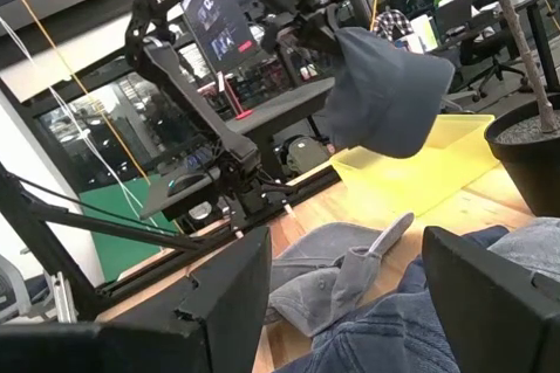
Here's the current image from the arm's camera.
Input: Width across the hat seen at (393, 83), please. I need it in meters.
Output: 0.154 m
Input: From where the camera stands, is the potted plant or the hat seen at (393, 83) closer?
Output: The potted plant
